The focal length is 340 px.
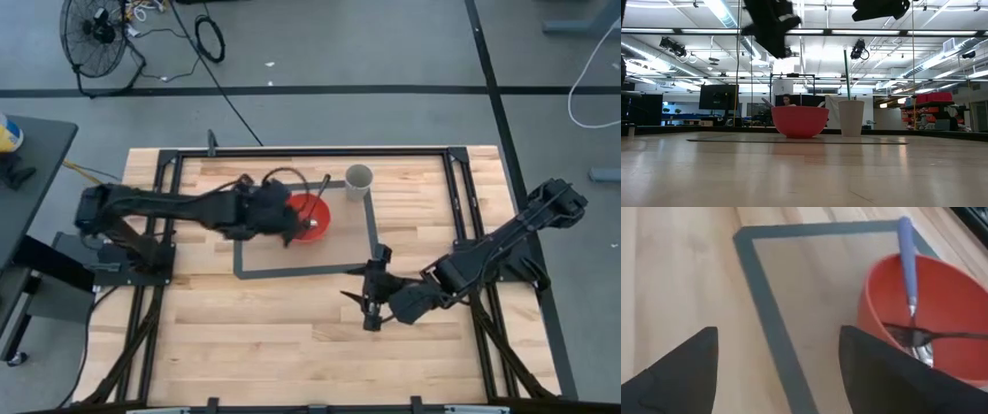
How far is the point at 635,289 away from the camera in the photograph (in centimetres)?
33.8

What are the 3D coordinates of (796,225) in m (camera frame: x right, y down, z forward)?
(-0.013, -0.122, 0.478)

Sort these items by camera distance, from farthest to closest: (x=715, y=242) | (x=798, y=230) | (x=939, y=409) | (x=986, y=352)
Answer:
(x=798, y=230)
(x=715, y=242)
(x=986, y=352)
(x=939, y=409)

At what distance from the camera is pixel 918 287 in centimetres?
38.5

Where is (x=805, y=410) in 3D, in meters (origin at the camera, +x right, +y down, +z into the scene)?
(-0.001, 0.091, 0.319)

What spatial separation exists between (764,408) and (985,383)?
0.189 m

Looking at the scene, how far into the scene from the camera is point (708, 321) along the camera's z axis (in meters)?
0.342

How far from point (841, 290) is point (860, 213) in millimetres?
177

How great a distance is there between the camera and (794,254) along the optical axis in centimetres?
44.0

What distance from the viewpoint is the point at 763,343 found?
347 millimetres

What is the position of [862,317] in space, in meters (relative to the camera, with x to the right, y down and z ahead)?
(0.053, 0.006, 0.332)

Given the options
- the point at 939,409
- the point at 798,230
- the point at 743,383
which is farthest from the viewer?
the point at 798,230

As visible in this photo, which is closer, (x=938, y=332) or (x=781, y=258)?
(x=938, y=332)

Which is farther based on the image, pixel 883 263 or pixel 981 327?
pixel 981 327

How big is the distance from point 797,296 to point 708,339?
1.011 feet

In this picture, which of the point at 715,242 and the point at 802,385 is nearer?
the point at 802,385

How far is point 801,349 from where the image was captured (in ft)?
1.171

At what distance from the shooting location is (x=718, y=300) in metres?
0.361

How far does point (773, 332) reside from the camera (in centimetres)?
35.8

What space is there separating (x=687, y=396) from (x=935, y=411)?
1.87 inches

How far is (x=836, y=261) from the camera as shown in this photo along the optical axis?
1.493 ft

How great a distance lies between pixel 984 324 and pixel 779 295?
217 millimetres

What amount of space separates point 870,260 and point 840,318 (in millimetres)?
122
